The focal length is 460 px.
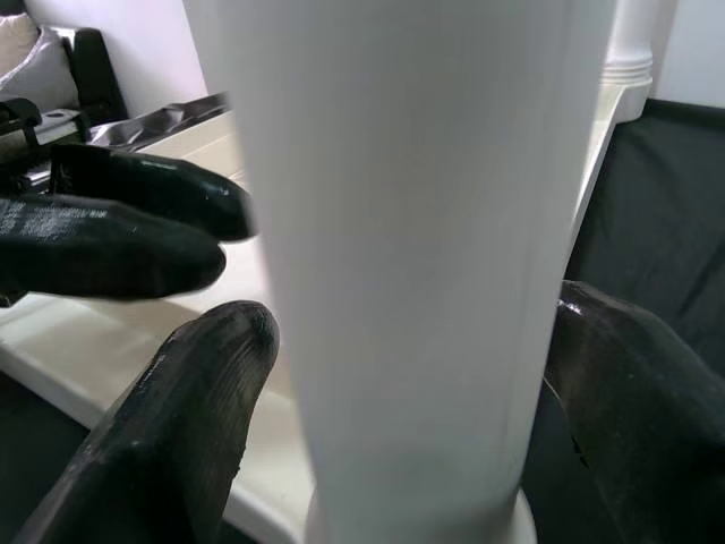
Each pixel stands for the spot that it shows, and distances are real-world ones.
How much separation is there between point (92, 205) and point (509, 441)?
11.1 cm

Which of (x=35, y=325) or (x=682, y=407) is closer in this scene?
(x=682, y=407)

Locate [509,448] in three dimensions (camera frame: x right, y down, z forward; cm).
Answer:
(2.6, 3.2, 8.0)

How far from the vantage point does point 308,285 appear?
0.197 feet

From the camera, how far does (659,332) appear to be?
6.8 centimetres

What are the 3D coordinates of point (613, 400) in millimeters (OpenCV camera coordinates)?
(37, 20, 68)

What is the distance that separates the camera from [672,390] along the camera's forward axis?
0.06 metres

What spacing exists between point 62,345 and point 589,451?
234 millimetres

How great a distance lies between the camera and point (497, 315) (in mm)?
60

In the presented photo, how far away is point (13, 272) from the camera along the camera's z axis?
0.12 m

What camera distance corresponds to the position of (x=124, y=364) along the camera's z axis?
0.692ft

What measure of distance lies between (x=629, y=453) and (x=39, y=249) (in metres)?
0.13

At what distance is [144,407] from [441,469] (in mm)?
45

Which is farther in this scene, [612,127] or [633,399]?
[612,127]

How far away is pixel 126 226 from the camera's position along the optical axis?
11.7cm

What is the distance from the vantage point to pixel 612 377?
0.07 metres

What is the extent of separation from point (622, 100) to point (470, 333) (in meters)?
0.47

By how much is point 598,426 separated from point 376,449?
34 millimetres

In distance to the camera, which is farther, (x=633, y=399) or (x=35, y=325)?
(x=35, y=325)

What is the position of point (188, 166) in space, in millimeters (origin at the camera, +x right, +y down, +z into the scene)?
(-63, -36, 165)

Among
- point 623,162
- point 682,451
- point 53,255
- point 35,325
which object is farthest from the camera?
point 623,162

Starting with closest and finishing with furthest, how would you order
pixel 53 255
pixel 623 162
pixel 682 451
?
pixel 682 451 < pixel 53 255 < pixel 623 162

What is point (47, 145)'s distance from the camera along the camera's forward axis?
0.16 meters
